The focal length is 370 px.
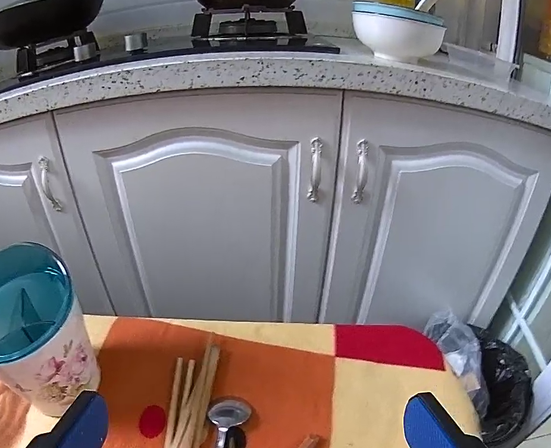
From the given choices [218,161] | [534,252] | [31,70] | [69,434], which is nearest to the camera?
[69,434]

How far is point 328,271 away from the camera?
676mm

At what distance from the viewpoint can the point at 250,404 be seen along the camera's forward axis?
0.317 meters

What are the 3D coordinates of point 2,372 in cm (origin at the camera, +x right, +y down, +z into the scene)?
(-22.4, 11.1, 22.1)

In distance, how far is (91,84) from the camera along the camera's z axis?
1.466ft

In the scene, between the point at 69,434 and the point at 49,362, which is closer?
the point at 69,434

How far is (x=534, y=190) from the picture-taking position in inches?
22.38

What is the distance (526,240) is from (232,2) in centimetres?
73.6

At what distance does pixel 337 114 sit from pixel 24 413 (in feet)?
1.805

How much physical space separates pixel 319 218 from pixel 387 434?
0.381 metres

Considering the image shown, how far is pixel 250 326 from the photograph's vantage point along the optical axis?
39.9cm

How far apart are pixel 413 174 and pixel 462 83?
0.572ft

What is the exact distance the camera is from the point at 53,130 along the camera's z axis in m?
0.503

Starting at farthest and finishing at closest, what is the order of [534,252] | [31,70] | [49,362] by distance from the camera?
[534,252] > [31,70] > [49,362]

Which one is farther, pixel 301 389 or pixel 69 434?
pixel 301 389

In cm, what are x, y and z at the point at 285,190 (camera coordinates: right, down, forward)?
(1.6, -5.3, 58.4)

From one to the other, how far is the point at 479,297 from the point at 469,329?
0.083 metres

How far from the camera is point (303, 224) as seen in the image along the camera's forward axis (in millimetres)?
617

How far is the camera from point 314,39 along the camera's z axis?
0.657m

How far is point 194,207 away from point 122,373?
31.6cm

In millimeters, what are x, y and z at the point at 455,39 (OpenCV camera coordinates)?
(524, -562, 888)

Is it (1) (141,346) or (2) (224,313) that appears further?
(2) (224,313)

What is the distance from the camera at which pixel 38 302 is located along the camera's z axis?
0.999ft
